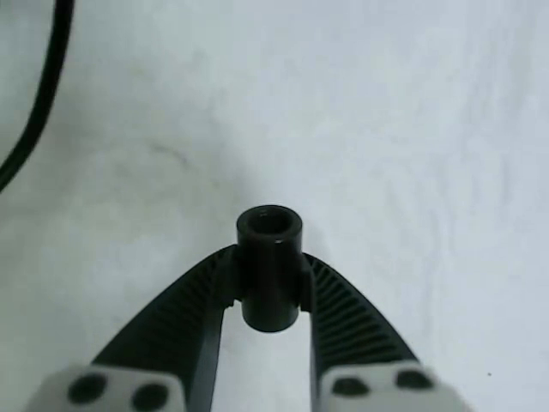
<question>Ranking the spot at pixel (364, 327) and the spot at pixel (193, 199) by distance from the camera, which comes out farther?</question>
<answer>the spot at pixel (193, 199)</answer>
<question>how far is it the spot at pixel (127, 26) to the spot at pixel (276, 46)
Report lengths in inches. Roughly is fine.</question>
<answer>about 2 inches</answer>
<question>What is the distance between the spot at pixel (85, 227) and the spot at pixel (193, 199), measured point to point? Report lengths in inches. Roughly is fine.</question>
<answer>about 2 inches</answer>
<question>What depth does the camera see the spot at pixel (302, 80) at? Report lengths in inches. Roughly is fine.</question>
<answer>about 6 inches</answer>
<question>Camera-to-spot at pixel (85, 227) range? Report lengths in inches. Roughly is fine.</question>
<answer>about 6 inches</answer>
